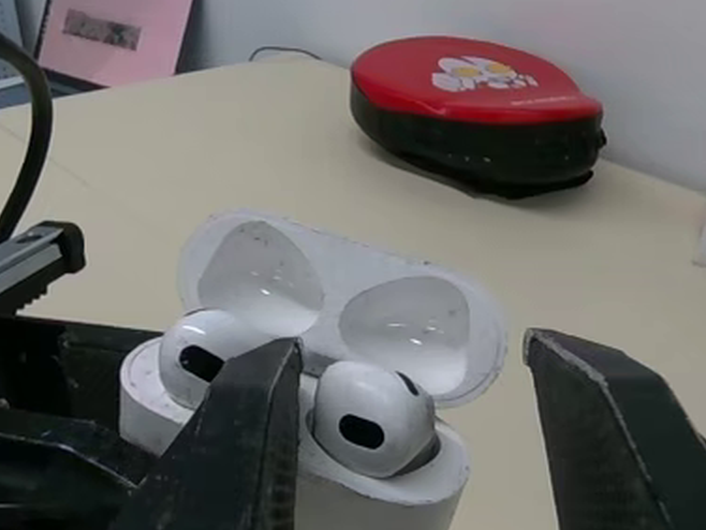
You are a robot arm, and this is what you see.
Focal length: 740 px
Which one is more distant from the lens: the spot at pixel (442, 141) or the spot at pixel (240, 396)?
The spot at pixel (442, 141).
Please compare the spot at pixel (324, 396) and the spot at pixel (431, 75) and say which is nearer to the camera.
The spot at pixel (324, 396).
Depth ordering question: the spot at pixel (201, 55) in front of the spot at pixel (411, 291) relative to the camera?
No.
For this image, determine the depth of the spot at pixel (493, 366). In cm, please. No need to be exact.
11cm.
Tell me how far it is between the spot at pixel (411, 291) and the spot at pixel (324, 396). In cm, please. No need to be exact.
2cm.
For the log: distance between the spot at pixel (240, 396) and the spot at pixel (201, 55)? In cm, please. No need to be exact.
109cm.
